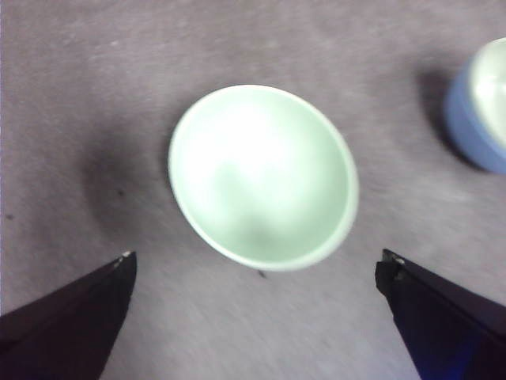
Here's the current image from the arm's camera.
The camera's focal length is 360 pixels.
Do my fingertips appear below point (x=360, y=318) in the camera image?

no

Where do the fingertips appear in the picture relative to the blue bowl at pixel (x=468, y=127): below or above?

below

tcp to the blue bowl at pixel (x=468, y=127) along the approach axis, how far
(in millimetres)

229

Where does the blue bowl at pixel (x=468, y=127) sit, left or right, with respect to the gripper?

right

